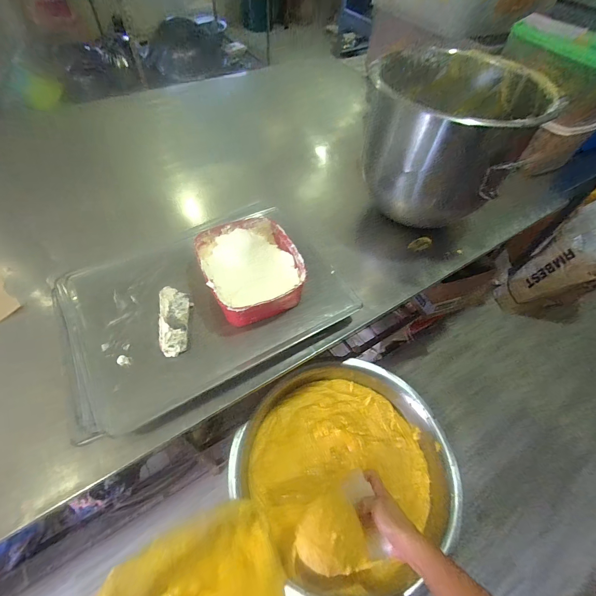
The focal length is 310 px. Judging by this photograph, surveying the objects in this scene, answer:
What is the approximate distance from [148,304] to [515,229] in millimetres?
878

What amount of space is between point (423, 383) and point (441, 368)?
0.143 meters

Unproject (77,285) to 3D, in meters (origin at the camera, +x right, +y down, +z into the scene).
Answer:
(-0.404, -0.022, 0.572)

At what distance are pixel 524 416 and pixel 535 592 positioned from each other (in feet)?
2.160

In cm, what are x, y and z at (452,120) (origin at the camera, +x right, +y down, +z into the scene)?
(28.3, -32.5, 57.2)

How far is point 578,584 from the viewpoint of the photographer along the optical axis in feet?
3.778

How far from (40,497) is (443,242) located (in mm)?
878

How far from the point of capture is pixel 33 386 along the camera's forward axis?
1.697 ft

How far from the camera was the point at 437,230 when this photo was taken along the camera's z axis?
0.748 meters

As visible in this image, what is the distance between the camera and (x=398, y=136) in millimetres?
635

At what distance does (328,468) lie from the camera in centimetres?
67.6

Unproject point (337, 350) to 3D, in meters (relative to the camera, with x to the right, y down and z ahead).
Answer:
(0.144, 0.193, 1.147)

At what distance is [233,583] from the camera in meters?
0.161

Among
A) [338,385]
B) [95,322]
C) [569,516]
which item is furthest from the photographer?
[569,516]

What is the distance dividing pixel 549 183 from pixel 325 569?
3.439 ft

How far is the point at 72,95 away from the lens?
7.036ft

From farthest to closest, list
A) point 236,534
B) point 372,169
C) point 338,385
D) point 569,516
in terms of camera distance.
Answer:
point 569,516, point 338,385, point 372,169, point 236,534

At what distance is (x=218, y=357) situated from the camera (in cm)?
53.3

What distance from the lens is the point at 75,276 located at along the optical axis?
59.1 cm

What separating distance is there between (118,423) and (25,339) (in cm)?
26.3

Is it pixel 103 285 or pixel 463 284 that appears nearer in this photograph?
pixel 103 285

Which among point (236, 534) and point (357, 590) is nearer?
point (236, 534)
